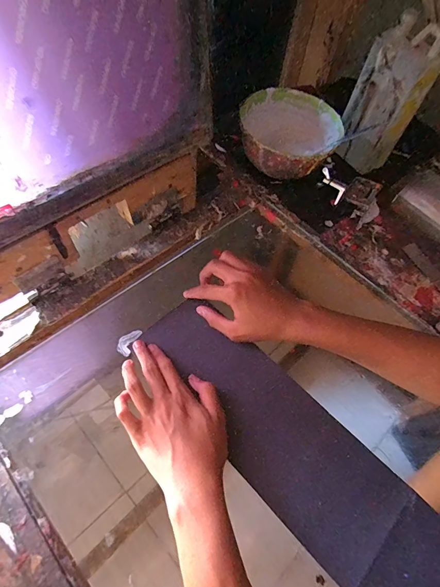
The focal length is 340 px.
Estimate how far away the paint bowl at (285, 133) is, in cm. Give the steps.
Opposite edges: (240, 129), (344, 130)
Actual size ≈ 17.0 cm
Size in pixels = sqrt((344 - 240)^2 + (130 - 129)^2) = 104 px
Distance = focal length * actual size / size in pixels = 340 * 17.0 / 104 = 55.6 cm
